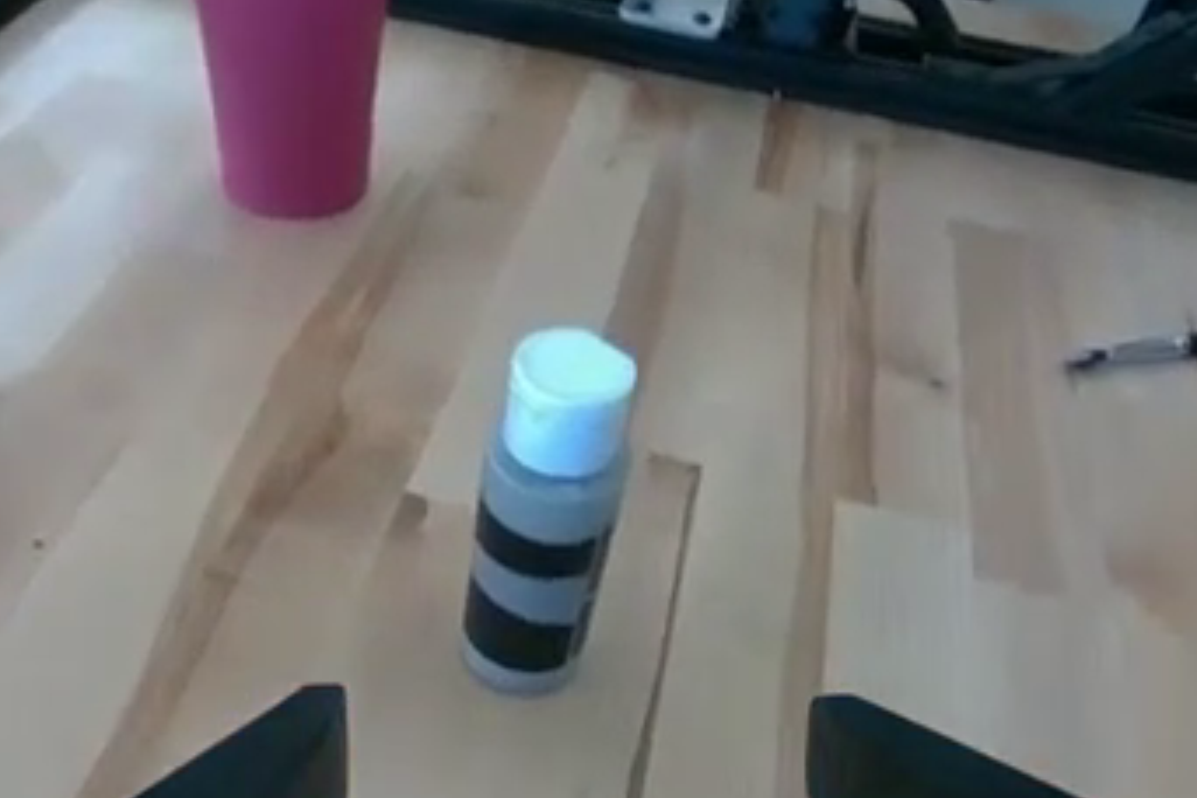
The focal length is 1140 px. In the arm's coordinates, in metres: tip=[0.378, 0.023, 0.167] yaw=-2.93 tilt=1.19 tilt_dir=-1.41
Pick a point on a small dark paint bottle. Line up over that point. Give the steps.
Small dark paint bottle: at (540, 516)
Where the gripper would land: below the picture
Error right in the picture: about 0.012 m
Error up in the picture: about 0.123 m
Picture right, in the arm's axes = (cos(yaw), sin(yaw)) = (cos(-2.93), sin(-2.93)) = (-0.978, -0.210)
Picture up, in the arm's axes = (-sin(yaw), cos(yaw)) = (0.210, -0.978)
Move = error right * picture right + error up * picture up = 0.012 * (-0.978, -0.210) + 0.123 * (0.210, -0.978) = (0.014, -0.123) m
New position = tip + move = (0.378, 0.023) + (0.014, -0.123) = (0.392, -0.100) m
Distance to move = sqrt(0.014^2 + (-0.123)^2) = 0.124 m
Lined up before the move (within 0.02 m)? 0.124 >= 0.02, so no
